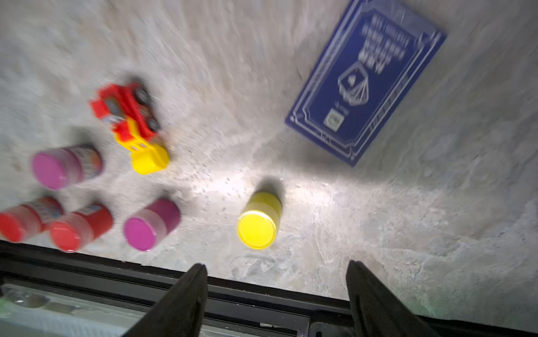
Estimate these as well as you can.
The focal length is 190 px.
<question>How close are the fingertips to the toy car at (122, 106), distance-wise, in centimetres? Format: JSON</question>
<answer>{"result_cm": 15.8}</answer>
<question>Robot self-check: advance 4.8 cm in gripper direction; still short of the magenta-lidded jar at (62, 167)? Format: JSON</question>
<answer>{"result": true}</answer>
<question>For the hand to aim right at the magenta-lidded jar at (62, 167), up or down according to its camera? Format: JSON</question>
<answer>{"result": "up"}</answer>
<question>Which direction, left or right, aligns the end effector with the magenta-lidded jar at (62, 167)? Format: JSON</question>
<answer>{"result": "left"}</answer>
